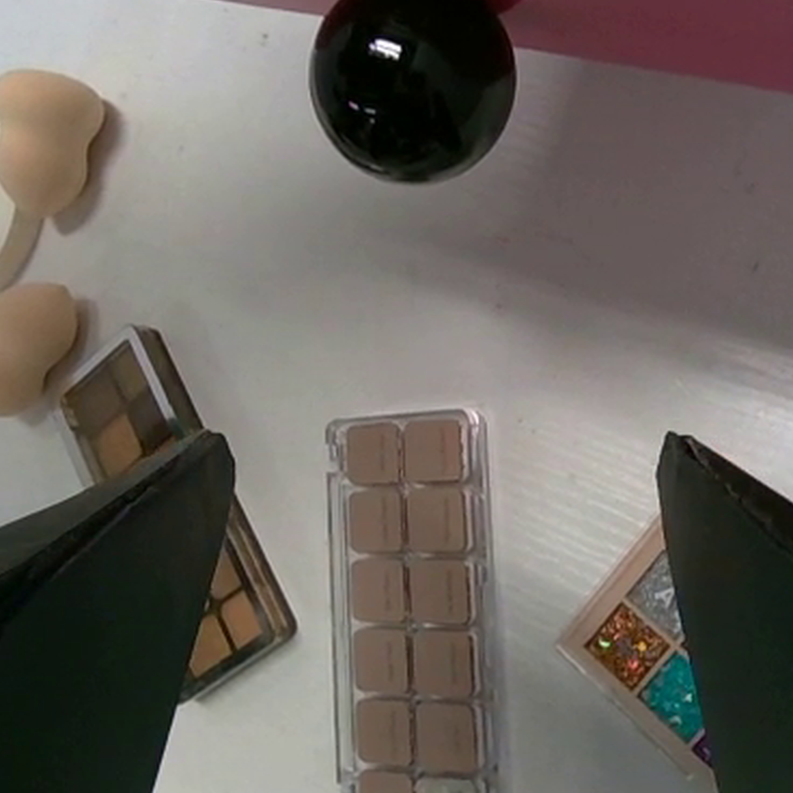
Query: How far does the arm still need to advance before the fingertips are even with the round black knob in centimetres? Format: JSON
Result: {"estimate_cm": 2}
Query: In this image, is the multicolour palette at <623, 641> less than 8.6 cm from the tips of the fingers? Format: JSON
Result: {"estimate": false}
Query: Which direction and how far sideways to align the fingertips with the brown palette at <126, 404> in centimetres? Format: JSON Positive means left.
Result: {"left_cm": 13}
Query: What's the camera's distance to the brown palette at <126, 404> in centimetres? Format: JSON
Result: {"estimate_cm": 32}
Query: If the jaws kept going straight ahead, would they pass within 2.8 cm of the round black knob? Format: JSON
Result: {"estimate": false}
